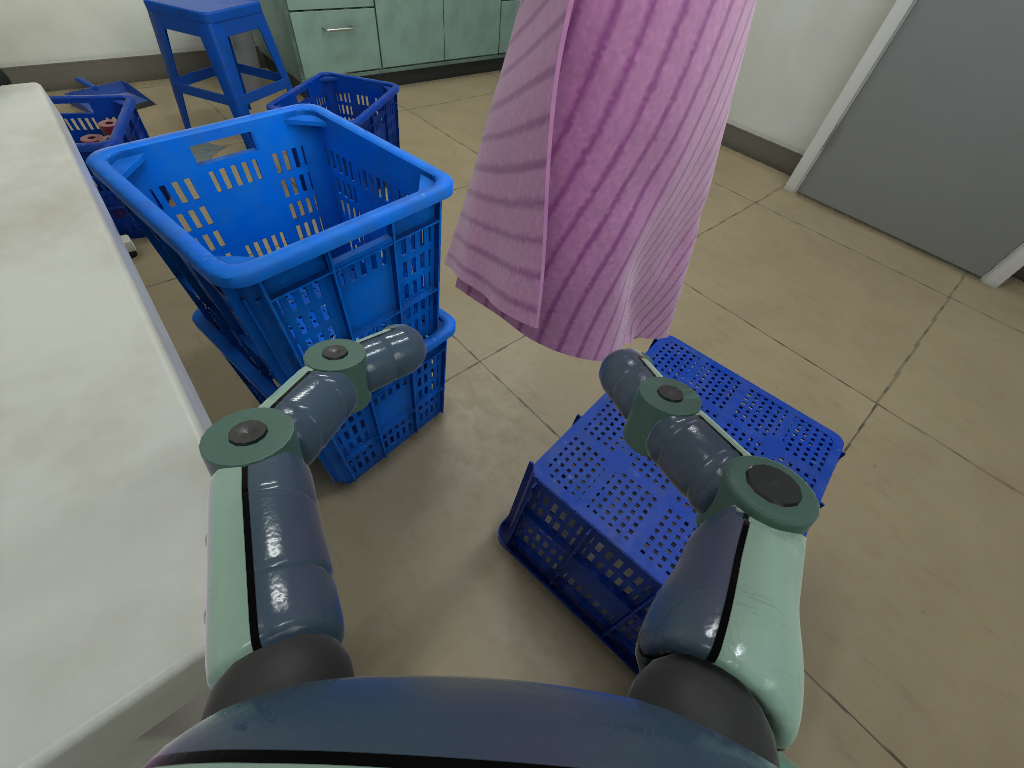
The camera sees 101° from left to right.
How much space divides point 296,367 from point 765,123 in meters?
2.537

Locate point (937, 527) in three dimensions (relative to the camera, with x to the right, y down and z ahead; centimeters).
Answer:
(97.8, 33.0, 96.6)

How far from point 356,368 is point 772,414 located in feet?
2.766

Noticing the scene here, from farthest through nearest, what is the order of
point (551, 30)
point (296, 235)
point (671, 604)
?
point (296, 235) > point (551, 30) > point (671, 604)

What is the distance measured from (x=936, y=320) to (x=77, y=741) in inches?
83.64

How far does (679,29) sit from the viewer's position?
0.445 feet

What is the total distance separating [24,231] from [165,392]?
187 millimetres

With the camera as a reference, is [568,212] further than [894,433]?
No

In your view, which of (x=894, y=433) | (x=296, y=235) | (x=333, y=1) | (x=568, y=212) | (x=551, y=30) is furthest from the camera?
(x=333, y=1)

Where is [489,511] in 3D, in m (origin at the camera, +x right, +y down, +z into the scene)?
(-0.048, 0.271, 0.892)

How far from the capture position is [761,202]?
1.910 meters

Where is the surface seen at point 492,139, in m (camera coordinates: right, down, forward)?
(-0.007, -0.094, 0.162)

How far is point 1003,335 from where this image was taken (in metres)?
1.449

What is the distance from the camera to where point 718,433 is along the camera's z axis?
68 millimetres

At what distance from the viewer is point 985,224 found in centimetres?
159.0

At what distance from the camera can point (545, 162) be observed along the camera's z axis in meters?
0.125

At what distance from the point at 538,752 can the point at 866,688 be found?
3.592ft

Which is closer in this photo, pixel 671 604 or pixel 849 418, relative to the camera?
pixel 671 604

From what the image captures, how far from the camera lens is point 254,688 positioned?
3.6cm

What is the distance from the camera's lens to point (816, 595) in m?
0.846

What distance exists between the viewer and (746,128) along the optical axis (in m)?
2.183

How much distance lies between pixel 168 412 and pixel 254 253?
2.360 ft
